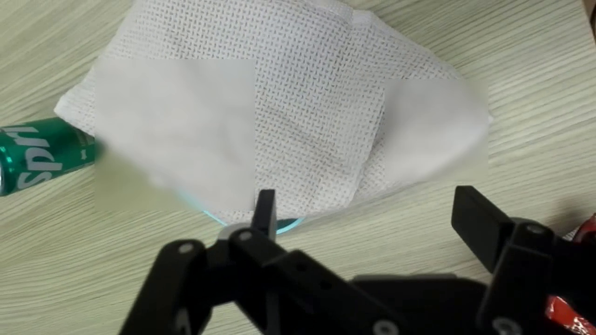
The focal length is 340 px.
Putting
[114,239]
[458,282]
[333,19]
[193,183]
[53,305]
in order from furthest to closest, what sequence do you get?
[53,305] > [114,239] > [193,183] > [333,19] > [458,282]

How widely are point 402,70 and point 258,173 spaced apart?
132 mm

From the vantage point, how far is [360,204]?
1.054ft

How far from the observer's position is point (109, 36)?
1.081 ft

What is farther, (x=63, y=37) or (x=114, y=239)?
(x=114, y=239)

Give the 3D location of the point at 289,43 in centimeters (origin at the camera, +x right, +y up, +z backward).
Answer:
(-0.9, 8.9, -25.0)

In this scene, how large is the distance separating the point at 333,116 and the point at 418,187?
111mm

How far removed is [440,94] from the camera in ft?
0.796

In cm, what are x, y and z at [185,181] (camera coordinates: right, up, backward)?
(-9.7, -1.5, -28.4)

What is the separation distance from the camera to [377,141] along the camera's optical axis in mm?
253

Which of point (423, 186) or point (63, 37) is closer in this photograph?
point (423, 186)

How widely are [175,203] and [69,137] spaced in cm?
11.8

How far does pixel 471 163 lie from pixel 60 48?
1.343ft

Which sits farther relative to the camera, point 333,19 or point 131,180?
point 131,180

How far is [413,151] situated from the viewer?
0.843 ft

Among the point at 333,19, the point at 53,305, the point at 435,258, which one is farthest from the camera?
the point at 53,305

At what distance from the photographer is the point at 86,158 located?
0.348 meters

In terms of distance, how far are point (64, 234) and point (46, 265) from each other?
6.6 centimetres

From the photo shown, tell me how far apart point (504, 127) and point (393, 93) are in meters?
0.105

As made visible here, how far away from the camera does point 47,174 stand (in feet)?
1.015

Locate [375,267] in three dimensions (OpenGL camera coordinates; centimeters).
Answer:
(7.3, -10.3, -33.7)

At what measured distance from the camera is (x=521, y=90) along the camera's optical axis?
0.865 ft

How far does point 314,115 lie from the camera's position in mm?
258
